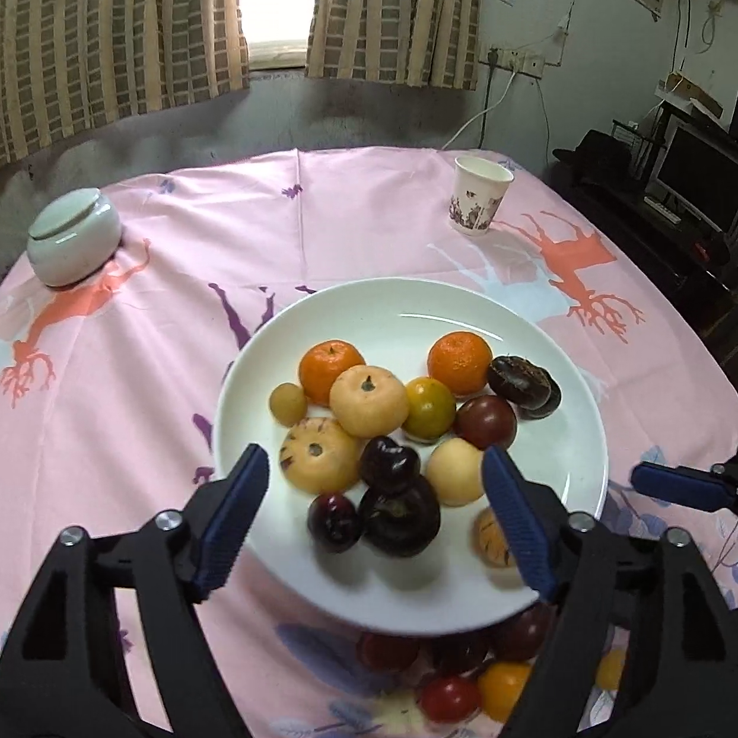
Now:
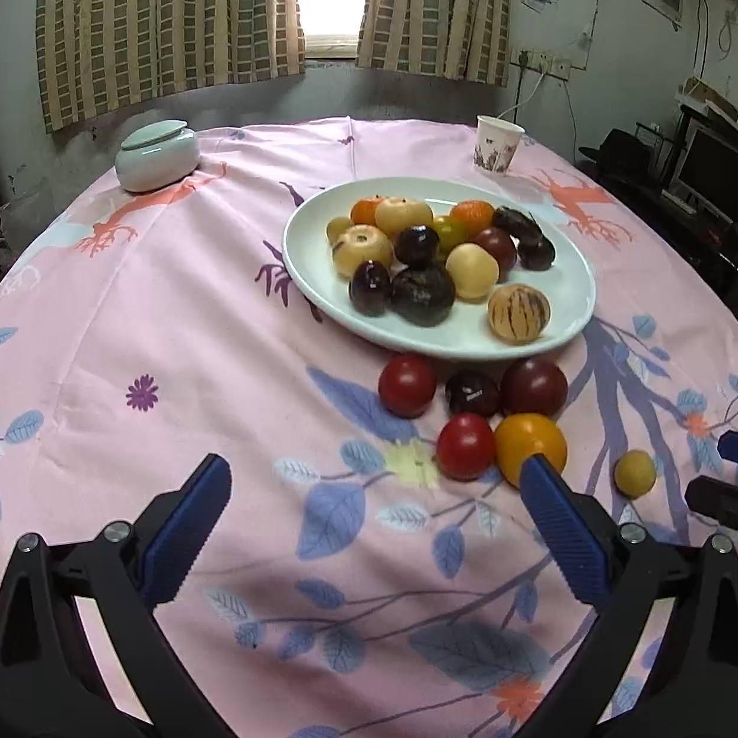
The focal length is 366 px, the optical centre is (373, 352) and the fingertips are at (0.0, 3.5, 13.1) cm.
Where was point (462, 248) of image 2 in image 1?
[448, 448]
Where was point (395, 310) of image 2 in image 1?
[368, 539]
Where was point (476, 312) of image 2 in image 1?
[466, 512]
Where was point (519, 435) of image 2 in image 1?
[503, 688]
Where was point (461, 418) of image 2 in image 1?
[446, 684]
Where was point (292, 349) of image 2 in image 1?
[256, 600]
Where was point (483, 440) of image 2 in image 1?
[468, 698]
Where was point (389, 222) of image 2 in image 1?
[351, 425]
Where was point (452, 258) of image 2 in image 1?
[435, 464]
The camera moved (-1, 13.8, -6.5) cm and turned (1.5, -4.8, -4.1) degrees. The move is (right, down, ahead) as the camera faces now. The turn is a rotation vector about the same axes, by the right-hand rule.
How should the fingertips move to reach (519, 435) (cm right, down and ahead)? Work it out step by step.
In image 1: (503, 688)
Lens distortion: too large to triangulate
Depth ~ 16.5 cm
Right of the camera ~ 7.1 cm
Down from the camera ~ 4.0 cm
Offset = (right, down, depth) - fingertips = (7.1, 4.0, 16.5) - (0.0, 3.5, 13.1) = (7.1, 0.5, 3.4) cm
Would closing now pinch that exact spot? no
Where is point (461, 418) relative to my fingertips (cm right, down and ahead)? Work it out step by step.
In image 1: (446, 684)
Lens distortion: too large to triangulate
Depth ~ 17.6 cm
Right of the camera ~ 4.4 cm
Down from the camera ~ 3.3 cm
Offset = (right, down, depth) - fingertips = (4.4, 3.3, 17.6) - (0.0, 3.5, 13.1) = (4.4, -0.2, 4.5) cm
Would closing now pinch that exact spot? no
